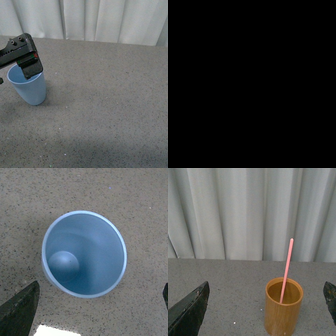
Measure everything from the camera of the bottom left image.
the cup at pixel (85, 254) separation from fingertips:
109 mm
